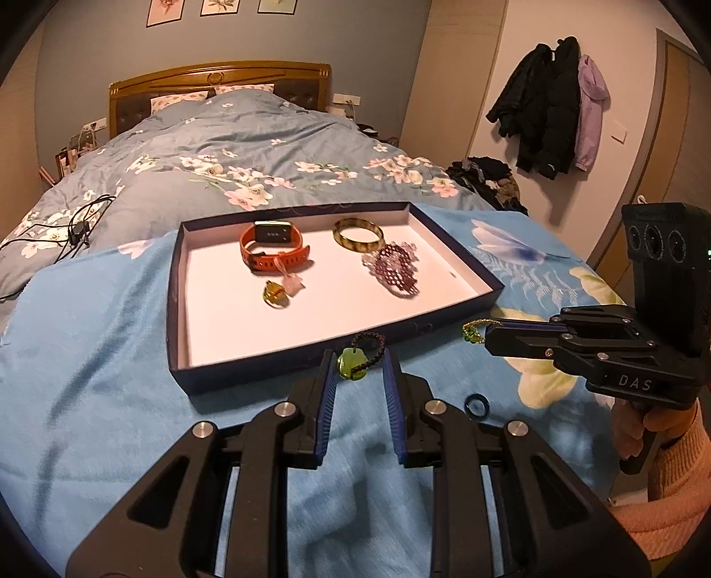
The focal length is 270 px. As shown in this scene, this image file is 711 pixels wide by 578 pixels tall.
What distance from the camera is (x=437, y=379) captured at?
0.197 m

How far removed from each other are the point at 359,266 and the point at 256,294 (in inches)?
4.31

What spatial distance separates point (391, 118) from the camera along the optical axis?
2306 millimetres

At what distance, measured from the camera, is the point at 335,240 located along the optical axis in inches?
12.30

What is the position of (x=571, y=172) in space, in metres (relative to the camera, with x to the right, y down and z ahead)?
(1.222, -0.653, 1.107)

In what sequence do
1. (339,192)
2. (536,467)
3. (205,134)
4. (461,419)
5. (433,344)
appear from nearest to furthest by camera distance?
(536,467) → (461,419) → (433,344) → (339,192) → (205,134)

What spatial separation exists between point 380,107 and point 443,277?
252.4 cm

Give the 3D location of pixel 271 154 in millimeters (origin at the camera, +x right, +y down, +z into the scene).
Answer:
(-312, -473, 867)

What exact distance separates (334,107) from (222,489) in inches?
100.78

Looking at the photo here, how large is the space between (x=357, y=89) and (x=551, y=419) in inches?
102.26

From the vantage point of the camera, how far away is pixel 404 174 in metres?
0.836

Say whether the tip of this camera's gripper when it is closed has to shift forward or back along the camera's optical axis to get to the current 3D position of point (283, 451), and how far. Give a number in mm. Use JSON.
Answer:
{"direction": "back", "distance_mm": 64}

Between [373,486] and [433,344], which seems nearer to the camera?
[373,486]

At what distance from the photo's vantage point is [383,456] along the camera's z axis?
146 millimetres

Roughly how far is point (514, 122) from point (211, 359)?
1.821 metres

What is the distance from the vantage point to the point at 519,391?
19.6 centimetres

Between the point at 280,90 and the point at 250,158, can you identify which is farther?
the point at 280,90

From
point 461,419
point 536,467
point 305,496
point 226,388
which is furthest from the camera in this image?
point 226,388

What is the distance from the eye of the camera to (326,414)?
8.3cm

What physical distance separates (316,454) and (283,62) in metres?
2.386

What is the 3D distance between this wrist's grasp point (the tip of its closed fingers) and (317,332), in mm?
88

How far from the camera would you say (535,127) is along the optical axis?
1093 millimetres

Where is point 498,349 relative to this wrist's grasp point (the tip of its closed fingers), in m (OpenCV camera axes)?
(0.084, 0.003, 0.015)

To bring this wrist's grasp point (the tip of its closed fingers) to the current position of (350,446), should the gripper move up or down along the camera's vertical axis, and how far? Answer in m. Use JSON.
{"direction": "down", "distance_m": 0.064}

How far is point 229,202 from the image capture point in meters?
0.468

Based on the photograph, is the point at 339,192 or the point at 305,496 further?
the point at 339,192

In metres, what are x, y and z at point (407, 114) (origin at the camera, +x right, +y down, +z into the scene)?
(0.485, -1.695, 2.298)
